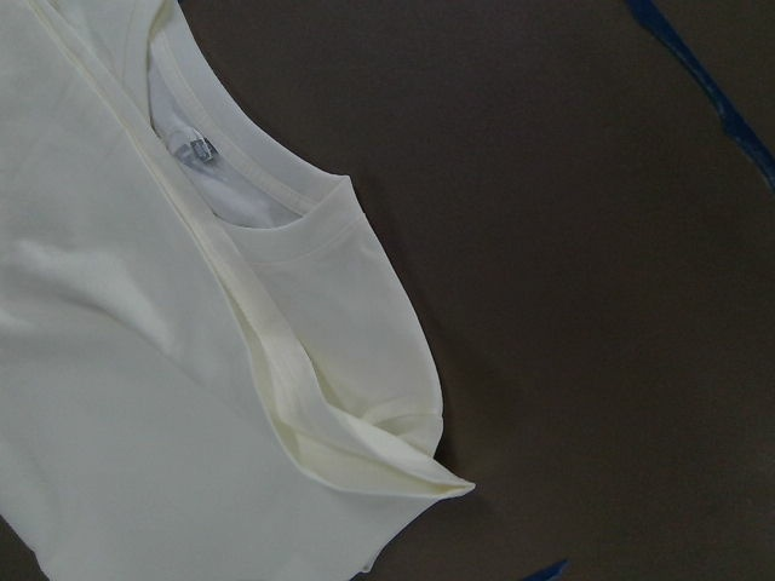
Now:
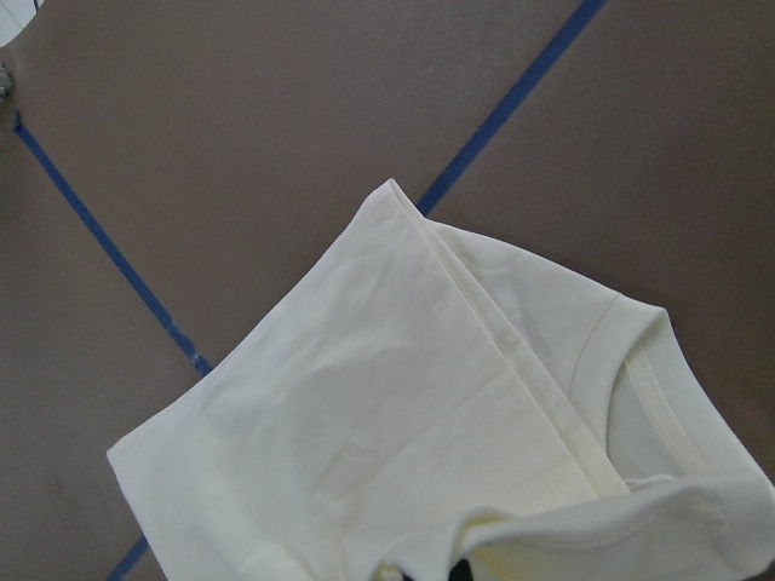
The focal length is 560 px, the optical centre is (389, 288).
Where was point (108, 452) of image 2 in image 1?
out of view
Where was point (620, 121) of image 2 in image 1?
out of view
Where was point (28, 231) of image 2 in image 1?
out of view
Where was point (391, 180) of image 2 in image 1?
out of view
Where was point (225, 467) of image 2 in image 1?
out of view
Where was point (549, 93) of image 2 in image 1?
out of view
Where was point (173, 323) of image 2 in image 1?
out of view
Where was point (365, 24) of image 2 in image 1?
out of view
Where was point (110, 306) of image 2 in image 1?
out of view
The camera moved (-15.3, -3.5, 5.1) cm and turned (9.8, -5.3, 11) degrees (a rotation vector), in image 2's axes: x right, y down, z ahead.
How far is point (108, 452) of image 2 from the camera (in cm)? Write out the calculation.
Same point in image 1: out of view, so can't triangulate
Estimated depth ≈ 42.7 cm
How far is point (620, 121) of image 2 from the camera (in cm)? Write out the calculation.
Same point in image 1: out of view, so can't triangulate
Estimated depth ≈ 29.0 cm
